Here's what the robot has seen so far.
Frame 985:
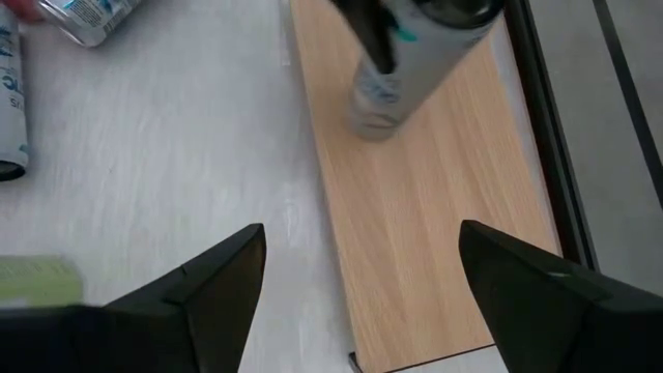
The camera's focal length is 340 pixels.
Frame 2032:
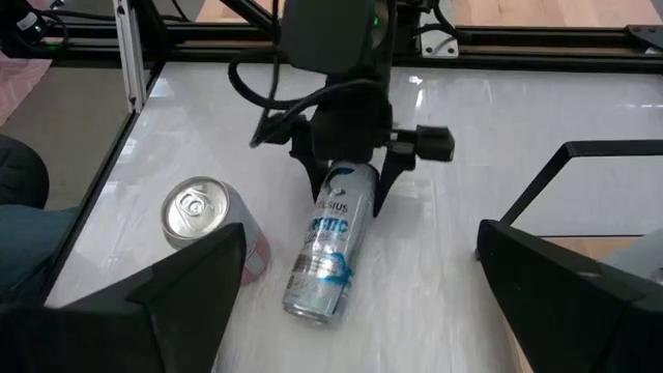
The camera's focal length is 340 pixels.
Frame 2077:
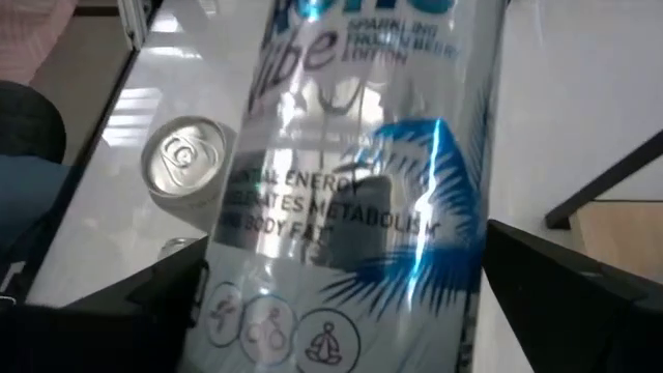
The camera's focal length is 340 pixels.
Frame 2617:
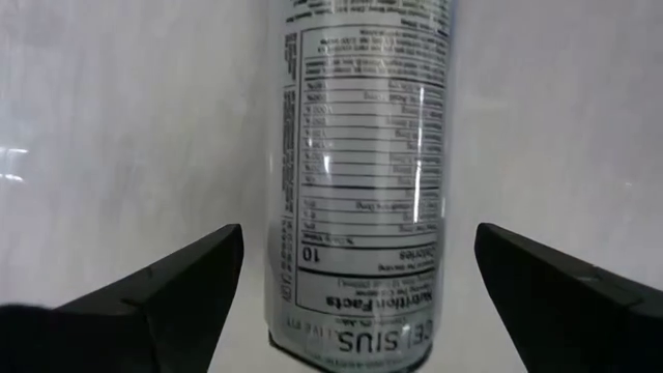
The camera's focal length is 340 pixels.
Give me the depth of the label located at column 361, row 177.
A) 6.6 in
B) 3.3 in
B) 3.3 in
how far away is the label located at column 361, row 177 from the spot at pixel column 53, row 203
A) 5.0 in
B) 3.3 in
A) 5.0 in
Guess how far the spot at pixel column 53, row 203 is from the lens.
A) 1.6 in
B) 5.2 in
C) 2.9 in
B) 5.2 in
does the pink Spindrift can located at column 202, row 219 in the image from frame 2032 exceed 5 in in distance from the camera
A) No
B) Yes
B) Yes
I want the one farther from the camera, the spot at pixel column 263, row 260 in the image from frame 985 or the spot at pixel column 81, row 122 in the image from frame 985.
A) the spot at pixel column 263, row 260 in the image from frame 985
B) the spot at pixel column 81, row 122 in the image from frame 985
B) the spot at pixel column 81, row 122 in the image from frame 985
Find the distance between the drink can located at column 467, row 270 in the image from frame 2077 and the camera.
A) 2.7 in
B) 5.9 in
A) 2.7 in
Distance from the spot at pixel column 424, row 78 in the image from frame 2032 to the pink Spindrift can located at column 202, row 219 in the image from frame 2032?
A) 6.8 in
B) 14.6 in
B) 14.6 in
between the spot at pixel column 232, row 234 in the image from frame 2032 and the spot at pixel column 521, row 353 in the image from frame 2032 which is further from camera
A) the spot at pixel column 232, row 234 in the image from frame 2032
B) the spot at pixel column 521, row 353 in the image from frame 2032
B) the spot at pixel column 521, row 353 in the image from frame 2032
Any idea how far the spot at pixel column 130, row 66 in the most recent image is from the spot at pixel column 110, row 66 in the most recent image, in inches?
0.3 in
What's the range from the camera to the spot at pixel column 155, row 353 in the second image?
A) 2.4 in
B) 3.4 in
A) 2.4 in
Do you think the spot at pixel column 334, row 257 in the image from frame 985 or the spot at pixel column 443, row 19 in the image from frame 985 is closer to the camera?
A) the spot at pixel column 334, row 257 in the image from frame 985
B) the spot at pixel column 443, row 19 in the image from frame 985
B) the spot at pixel column 443, row 19 in the image from frame 985
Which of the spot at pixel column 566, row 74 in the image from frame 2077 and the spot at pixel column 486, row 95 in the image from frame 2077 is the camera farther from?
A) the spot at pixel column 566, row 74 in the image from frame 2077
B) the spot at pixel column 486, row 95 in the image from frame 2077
A) the spot at pixel column 566, row 74 in the image from frame 2077
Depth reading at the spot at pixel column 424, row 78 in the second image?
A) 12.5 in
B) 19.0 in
B) 19.0 in
